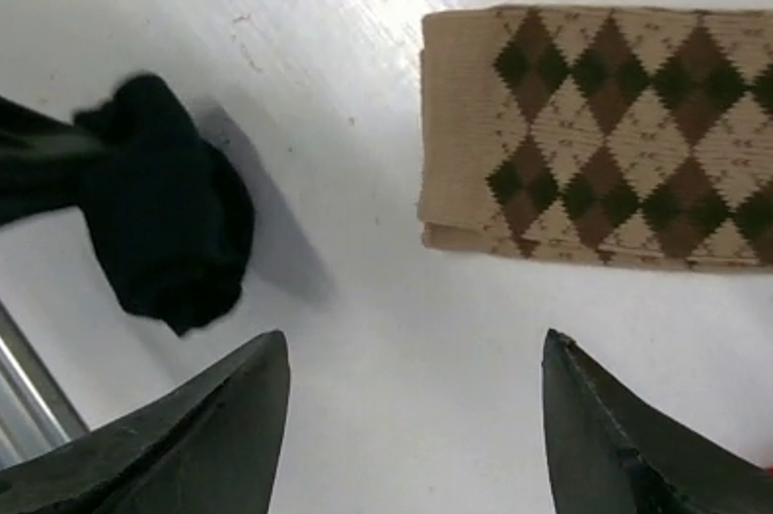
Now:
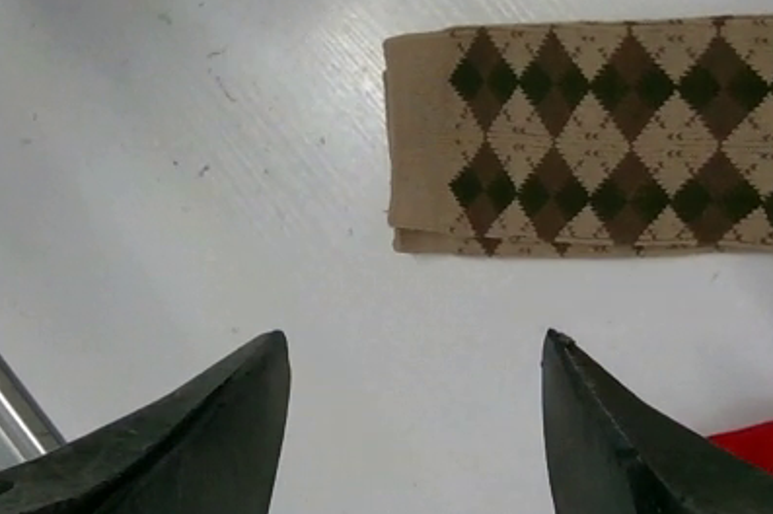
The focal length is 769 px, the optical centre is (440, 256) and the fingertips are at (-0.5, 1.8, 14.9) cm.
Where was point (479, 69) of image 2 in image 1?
[527, 54]
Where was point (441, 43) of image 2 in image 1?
[485, 23]
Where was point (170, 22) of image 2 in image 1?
out of view
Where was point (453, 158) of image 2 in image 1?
[492, 150]
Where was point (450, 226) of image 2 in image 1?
[485, 224]
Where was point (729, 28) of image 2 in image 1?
out of view
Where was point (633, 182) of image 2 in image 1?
[691, 190]
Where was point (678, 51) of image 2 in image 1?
[755, 47]
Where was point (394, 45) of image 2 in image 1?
[433, 22]
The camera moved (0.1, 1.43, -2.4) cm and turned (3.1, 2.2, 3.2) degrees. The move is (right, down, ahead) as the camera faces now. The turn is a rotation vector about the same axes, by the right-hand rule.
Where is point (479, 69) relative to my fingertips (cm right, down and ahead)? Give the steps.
Same point in image 1: (527, 54)
Lens distortion: small
With the camera's turn undone = (527, 54) rotated by (-3.1, -2.2, -3.2) degrees = (486, 95)
Shift in y = 95 − 69 = 26 px
Pixels from centre = 95 − 256 = -161 px
Depth = (focal length × move down − pixels from centre × move ahead) / shift = (769 × 1.43 − (-161) × (-2.4)) / 26 = (1099.67 − 386.4) / 26 = 713.27 / 26 = 27.4 cm
Right of the camera = (x − centre x) × depth / focal length = (479 − 440) × 27.4 / 769 = 1.4 cm
Down from the camera = (y − centre y) × depth / focal length = (69 − 256) × 27.4 / 769 = -6.7 cm
Offset = (right, down, depth) − fingertips = (1.4, -6.7, 27.4) − (-0.5, 1.8, 14.9) = (1.9, -8.5, 12.5) cm
Between the fingers? no
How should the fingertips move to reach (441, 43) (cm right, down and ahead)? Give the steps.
Same point in image 1: (485, 23)
Lens distortion: small
With the camera's turn undone = (485, 23) rotated by (-3.1, -2.2, -3.2) degrees = (443, 67)
Shift in y = 67 − 43 = 24 px
Pixels from centre = 67 − 256 = -189 px
Depth = (focal length × move down − pixels from centre × move ahead) / shift = (769 × 1.43 − (-189) × (-2.4)) / 24 = (1099.67 − 453.6) / 24 = 646.07 / 24 = 26.9 cm
Right of the camera = (x − centre x) × depth / focal length = (441 − 440) × 26.9 / 769 = 0.0 cm
Down from the camera = (y − centre y) × depth / focal length = (43 − 256) × 26.9 / 769 = -7.5 cm
Offset = (right, down, depth) − fingertips = (0.0, -7.5, 26.9) − (-0.5, 1.8, 14.9) = (0.5, -9.3, 12.0) cm
Between the fingers? no
